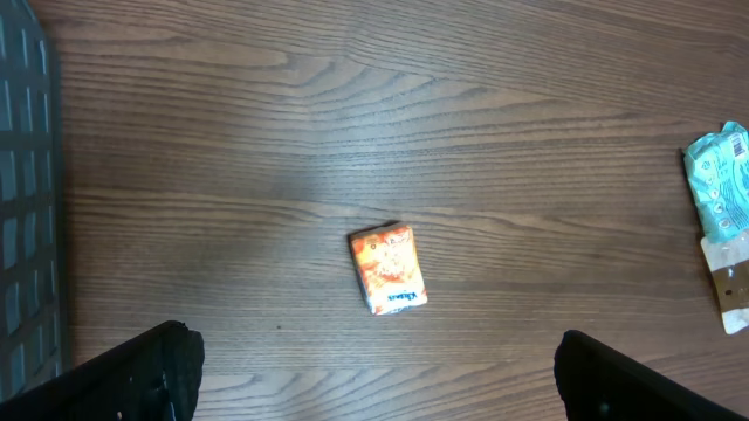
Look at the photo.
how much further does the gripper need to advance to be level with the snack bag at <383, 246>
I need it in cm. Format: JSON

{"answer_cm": 20.8}

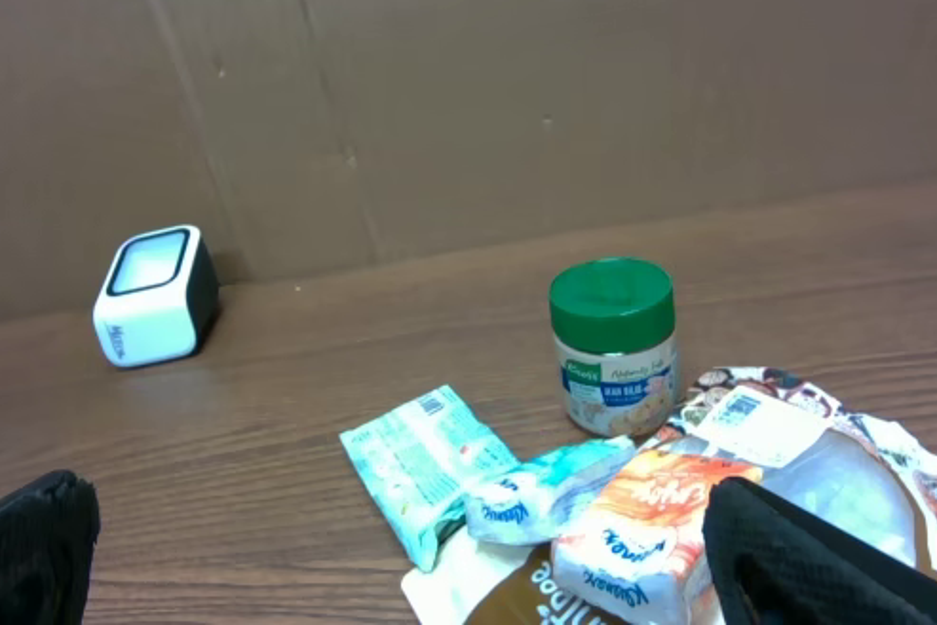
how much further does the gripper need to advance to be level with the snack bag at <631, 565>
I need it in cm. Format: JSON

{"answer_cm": 7.6}

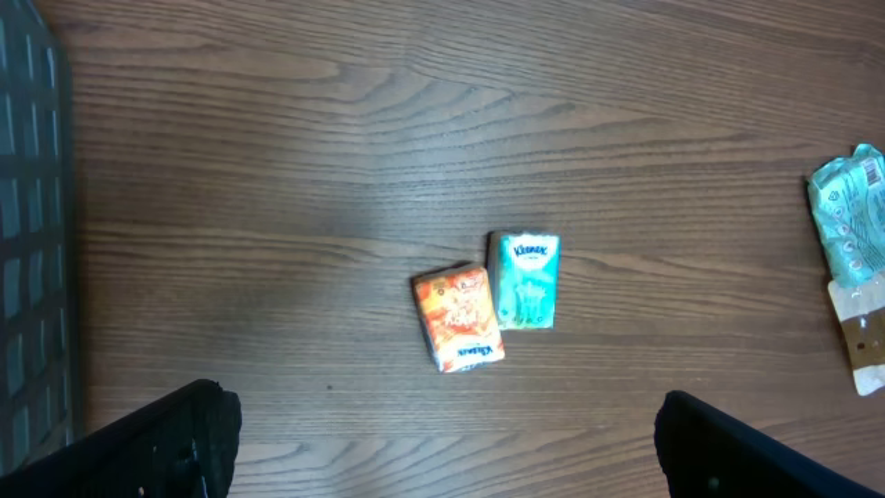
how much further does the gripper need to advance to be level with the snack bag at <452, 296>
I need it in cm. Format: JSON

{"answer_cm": 20.7}

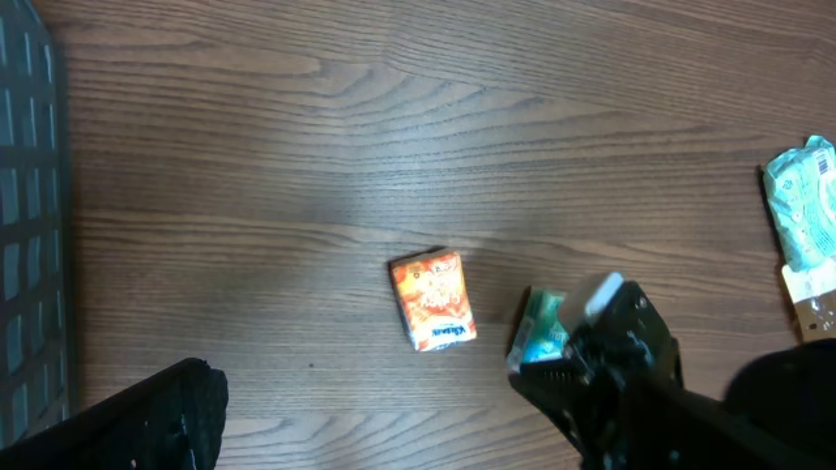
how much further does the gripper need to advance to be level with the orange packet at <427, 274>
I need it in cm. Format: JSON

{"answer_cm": 20.8}

